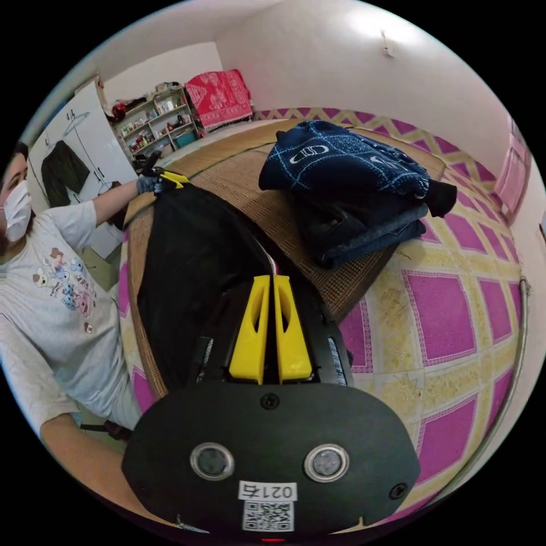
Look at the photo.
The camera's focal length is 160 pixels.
Question: At which pixel can you see a folded navy garment, and how far away, in millimetres?
Answer: (342, 161), 196mm

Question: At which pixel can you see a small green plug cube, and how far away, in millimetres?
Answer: no small green plug cube in view

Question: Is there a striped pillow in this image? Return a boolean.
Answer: false

